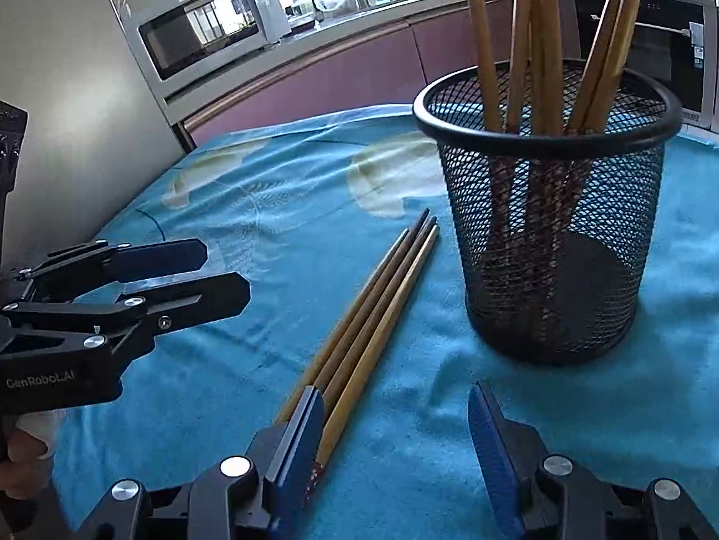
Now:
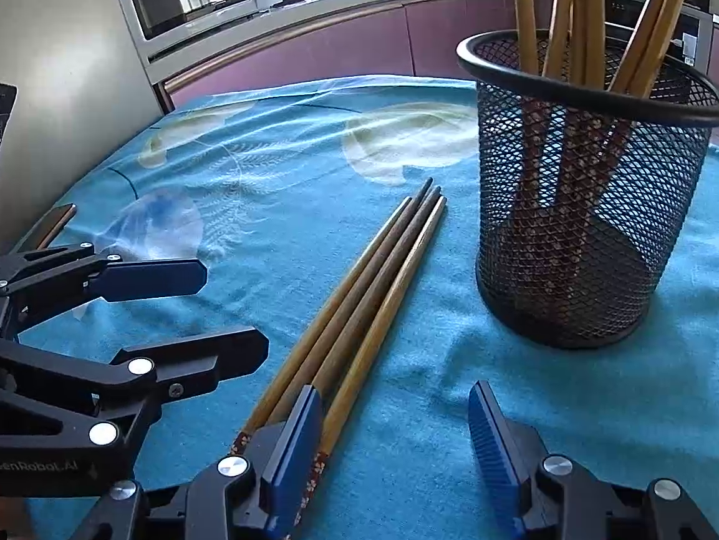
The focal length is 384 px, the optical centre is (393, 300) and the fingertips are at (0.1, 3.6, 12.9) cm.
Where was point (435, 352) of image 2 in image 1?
[424, 374]
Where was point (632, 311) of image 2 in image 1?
[612, 326]
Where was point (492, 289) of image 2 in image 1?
[477, 314]
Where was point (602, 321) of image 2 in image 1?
[582, 337]
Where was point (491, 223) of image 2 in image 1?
[469, 257]
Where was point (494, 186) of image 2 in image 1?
[467, 223]
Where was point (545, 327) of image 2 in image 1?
[528, 346]
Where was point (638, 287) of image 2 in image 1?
[612, 304]
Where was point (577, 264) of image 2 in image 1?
[550, 286]
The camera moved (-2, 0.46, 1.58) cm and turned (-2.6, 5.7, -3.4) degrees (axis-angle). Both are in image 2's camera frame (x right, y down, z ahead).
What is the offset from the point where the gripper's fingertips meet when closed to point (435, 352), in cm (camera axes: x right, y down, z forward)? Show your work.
Match in image 1: (424, 374)
Lens distortion: small
Corrected for the turn = (424, 374) rotated by (2.6, -5.7, 3.4) degrees = (382, 356)
Shift in x = 382 − 435 = -53 px
Pixels from centre = 382 − 393 = -11 px
Depth = (focal length × move right − pixels from centre × move ahead) / shift = (384 × (-2) − (-11) × 1.58) / (-53) = (-768 − (-17.38)) / (-53) = -750.62 / (-53) = 14.2 cm
Right of the camera = (x − centre x) × depth / focal length = (435 − 393) × 14.2 / 384 = 1.6 cm
Down from the camera = (y − centre y) × depth / focal length = (352 − 300) × 14.2 / 384 = 1.9 cm
Offset = (right, down, depth) − fingertips = (1.6, 1.9, 14.2) − (0.1, 3.6, 12.9) = (1.5, -1.7, 1.3) cm
Is that point where the fingertips would close? no
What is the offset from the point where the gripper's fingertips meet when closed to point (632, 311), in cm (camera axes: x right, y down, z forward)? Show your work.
Match in image 1: (612, 326)
Lens distortion: too large to triangulate
Depth ≈ 12.5 cm
Right of the camera ≈ 9.1 cm
Down from the camera ≈ 0.4 cm
Offset = (right, down, depth) − fingertips = (9.1, 0.4, 12.5) − (0.1, 3.6, 12.9) = (9.0, -3.2, -0.4) cm
Is that point where the fingertips would close? no
